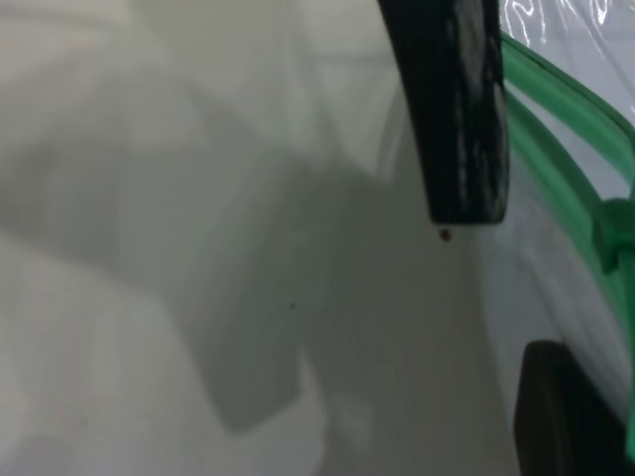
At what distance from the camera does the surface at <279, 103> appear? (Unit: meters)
About 0.243 m
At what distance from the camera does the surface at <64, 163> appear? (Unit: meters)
About 0.204 m
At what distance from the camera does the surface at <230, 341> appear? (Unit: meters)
About 0.190 m
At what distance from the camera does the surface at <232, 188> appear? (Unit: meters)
About 0.218 m
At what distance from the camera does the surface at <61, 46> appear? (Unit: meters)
About 0.226 m
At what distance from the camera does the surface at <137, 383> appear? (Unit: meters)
About 0.175 m
